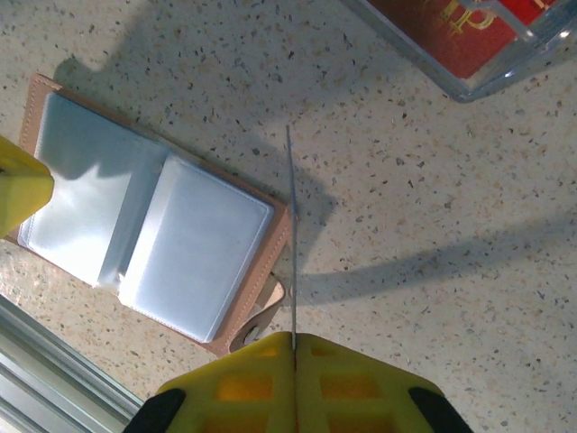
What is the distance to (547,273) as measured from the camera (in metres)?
0.17

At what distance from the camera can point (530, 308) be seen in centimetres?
17.6

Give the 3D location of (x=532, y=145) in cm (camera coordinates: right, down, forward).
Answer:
(10.8, -3.3, 15.6)

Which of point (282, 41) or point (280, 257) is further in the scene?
point (280, 257)

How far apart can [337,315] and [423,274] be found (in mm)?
51

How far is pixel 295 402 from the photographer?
0.194ft

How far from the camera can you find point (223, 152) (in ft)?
0.60

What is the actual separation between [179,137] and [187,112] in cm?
1.4

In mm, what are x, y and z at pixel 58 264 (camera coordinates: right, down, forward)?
(-137, 26, 207)

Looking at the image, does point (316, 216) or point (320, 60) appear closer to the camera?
point (320, 60)

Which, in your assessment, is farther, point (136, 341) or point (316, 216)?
point (136, 341)

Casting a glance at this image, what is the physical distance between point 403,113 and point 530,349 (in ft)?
0.46

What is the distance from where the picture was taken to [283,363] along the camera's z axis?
7.3 cm

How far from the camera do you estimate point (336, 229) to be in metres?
0.18

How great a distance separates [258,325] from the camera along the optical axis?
0.667 ft

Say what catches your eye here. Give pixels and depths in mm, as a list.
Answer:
- red card (433, 27): 145 mm

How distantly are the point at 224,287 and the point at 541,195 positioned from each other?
162 mm

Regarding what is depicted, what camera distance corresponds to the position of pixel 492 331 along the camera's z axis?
0.18m
